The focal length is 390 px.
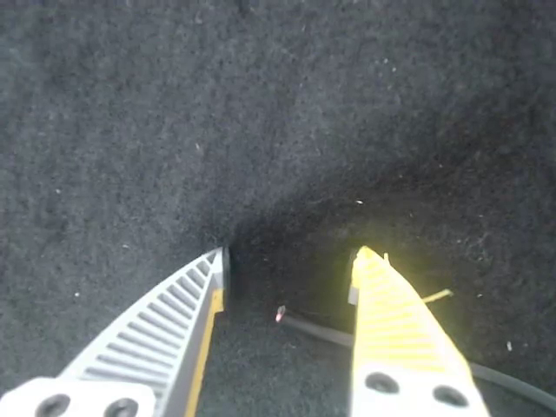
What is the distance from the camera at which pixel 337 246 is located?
0.390ft

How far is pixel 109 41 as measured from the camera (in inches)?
4.24

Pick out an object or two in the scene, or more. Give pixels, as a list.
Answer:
- dark cord (313, 330)

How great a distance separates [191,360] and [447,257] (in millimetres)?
80

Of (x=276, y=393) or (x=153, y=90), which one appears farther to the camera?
(x=276, y=393)

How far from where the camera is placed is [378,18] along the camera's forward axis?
105 millimetres

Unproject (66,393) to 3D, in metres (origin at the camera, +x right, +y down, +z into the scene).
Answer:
(-0.033, 0.032, 0.065)

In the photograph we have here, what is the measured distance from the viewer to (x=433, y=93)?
0.356 feet

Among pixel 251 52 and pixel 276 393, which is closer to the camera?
pixel 251 52

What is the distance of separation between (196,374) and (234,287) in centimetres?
4.0

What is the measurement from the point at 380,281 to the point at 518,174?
5.1 cm

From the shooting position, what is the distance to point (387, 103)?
109 mm

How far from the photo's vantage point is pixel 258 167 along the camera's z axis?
11.4 centimetres

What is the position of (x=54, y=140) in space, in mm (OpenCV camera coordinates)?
(-61, -18, 114)

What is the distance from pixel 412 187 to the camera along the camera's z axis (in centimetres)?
11.4

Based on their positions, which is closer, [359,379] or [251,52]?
[359,379]

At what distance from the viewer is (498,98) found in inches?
4.26

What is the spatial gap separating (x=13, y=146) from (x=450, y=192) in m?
0.127
